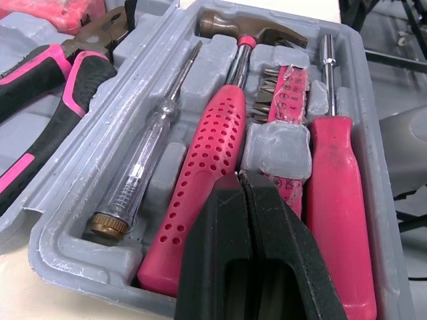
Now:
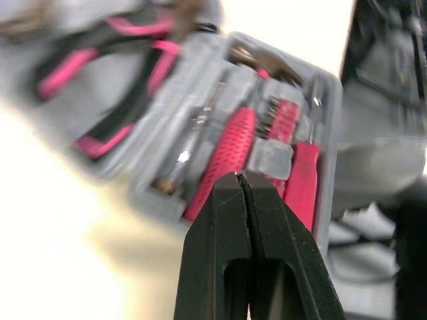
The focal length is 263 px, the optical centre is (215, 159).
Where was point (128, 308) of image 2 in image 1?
out of view
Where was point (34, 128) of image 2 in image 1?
out of view
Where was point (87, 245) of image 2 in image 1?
out of view
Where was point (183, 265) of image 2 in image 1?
on the gripper
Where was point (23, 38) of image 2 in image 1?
out of view
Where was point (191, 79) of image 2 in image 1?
[147, 62]
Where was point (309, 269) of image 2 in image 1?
on the gripper
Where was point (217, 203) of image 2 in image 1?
on the gripper
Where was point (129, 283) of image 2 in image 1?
out of view
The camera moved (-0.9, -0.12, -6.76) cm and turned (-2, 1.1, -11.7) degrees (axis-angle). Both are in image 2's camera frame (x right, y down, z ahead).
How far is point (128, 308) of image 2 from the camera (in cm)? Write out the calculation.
In image 1: out of view, so can't triangulate
Depth ≈ 13.1 cm
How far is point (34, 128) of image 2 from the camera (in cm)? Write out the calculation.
In image 1: out of view, so can't triangulate
Depth ≈ 15.5 cm
